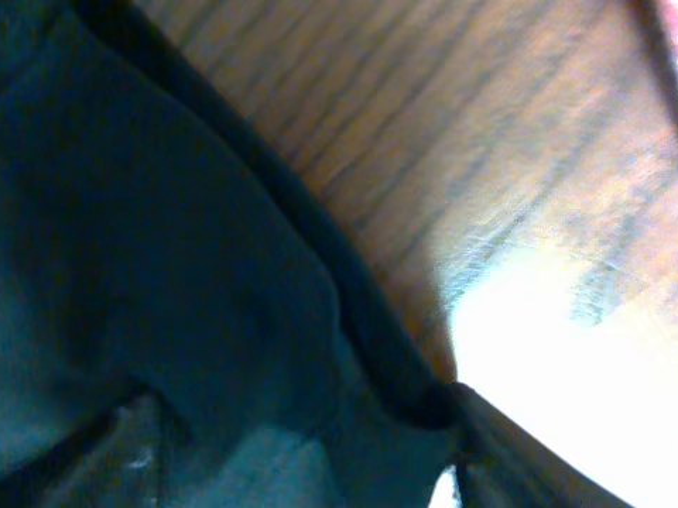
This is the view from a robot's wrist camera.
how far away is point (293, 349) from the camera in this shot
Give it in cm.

9

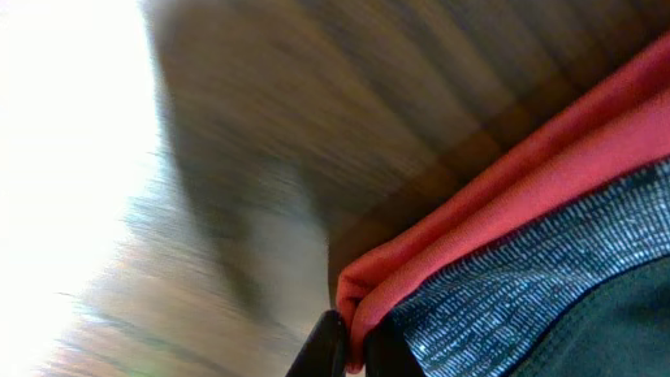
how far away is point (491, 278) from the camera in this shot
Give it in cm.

9

